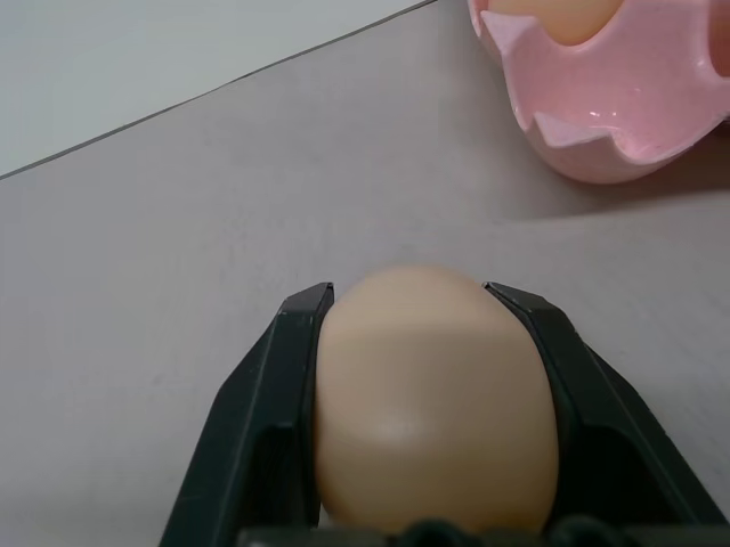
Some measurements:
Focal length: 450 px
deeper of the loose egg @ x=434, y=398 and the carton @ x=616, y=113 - The carton.
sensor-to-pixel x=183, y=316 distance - 11.3 centimetres.
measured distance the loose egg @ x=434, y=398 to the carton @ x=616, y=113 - 9.4 centimetres.
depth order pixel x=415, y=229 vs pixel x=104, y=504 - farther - Pixel x=415, y=229.
